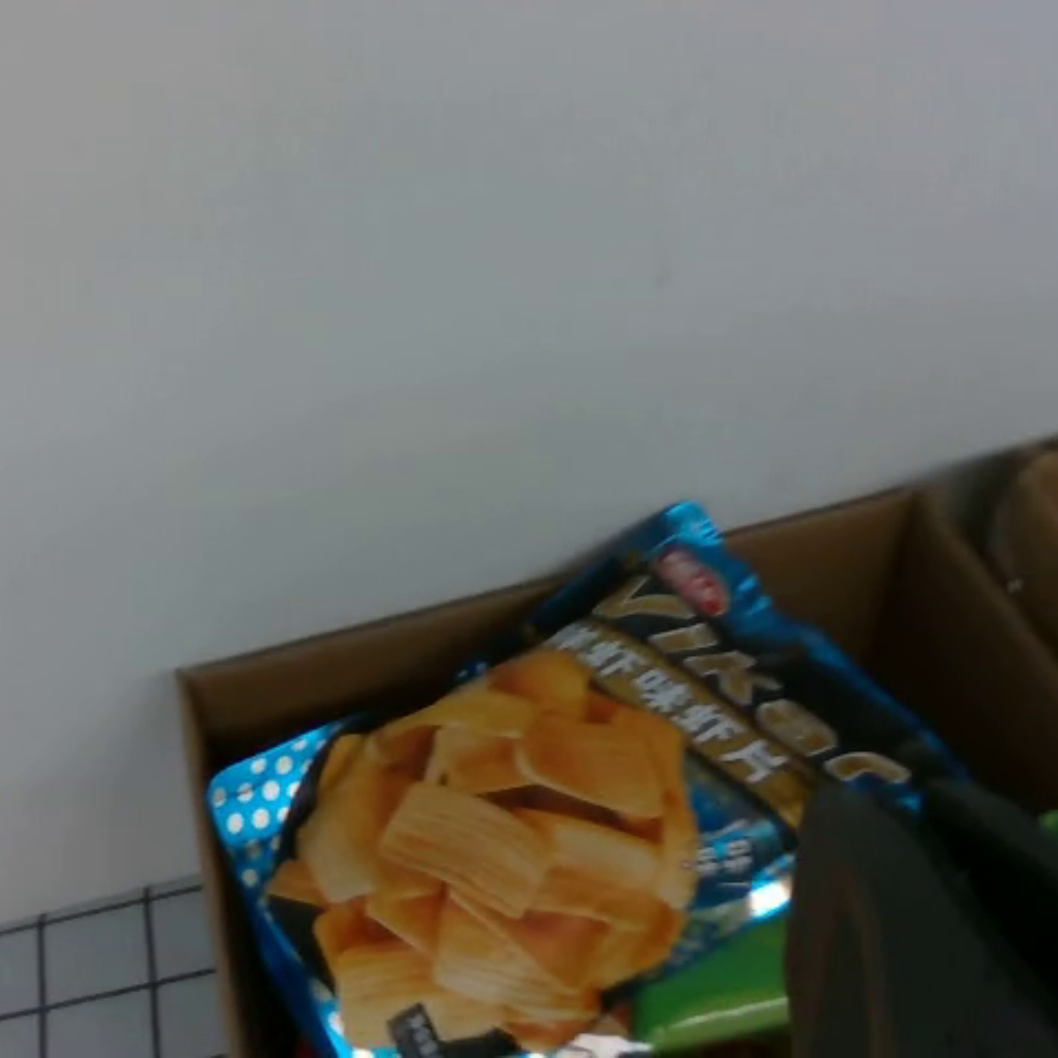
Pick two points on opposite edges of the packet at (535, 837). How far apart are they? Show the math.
Actual span: about 23.6 cm
Endpoints: (281, 988), (843, 657)
Span in the image = sqrt((843 - 281)^2 + (988 - 657)^2) = 652 px
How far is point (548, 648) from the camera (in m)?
0.494
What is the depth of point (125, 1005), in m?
0.597
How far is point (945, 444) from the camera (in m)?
0.542
